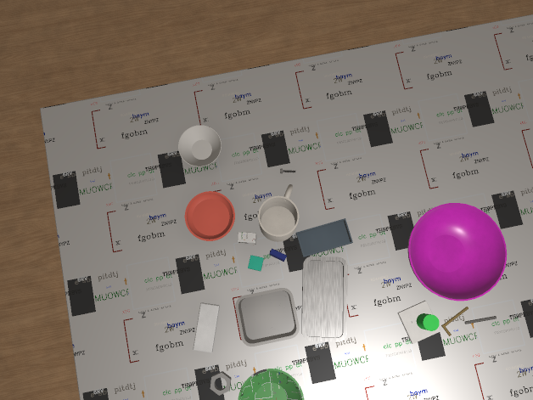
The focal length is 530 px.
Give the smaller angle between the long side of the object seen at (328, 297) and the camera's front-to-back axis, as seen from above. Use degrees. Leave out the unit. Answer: 4
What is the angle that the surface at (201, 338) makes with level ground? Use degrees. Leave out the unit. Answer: 0
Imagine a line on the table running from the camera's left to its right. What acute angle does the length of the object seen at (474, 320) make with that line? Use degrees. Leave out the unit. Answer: 10
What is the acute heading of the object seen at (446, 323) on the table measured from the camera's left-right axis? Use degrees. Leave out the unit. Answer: 36
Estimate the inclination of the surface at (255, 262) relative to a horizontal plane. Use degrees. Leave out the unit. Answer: 0
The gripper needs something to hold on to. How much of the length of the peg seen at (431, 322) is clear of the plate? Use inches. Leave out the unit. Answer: 1.9
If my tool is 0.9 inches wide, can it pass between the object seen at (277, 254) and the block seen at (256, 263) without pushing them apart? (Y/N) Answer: N
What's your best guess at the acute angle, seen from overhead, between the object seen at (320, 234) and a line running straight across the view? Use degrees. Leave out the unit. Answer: 16
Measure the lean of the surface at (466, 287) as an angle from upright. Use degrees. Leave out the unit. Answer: 40
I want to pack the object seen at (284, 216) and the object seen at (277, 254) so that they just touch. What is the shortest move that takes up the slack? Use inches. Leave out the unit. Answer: 0.8
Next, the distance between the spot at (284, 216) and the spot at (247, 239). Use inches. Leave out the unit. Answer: 4.3
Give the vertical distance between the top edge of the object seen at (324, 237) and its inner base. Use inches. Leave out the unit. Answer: 0.7
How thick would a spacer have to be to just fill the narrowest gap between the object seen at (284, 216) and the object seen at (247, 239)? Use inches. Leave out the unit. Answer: 0.5
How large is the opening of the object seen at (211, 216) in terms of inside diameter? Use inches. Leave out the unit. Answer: 3.9
